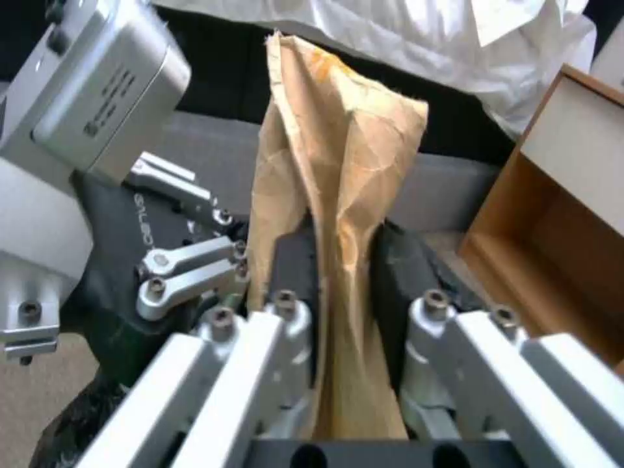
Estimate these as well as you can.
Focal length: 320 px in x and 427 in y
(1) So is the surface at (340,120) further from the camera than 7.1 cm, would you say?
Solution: Yes
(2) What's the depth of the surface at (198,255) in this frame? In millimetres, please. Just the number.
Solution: 135
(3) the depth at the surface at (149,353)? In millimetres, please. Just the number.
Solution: 118
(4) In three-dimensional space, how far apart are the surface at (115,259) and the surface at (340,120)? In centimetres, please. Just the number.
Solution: 9.5
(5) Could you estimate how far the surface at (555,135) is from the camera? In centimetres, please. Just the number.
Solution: 71.1
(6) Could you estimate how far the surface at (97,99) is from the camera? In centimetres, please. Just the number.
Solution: 10.3
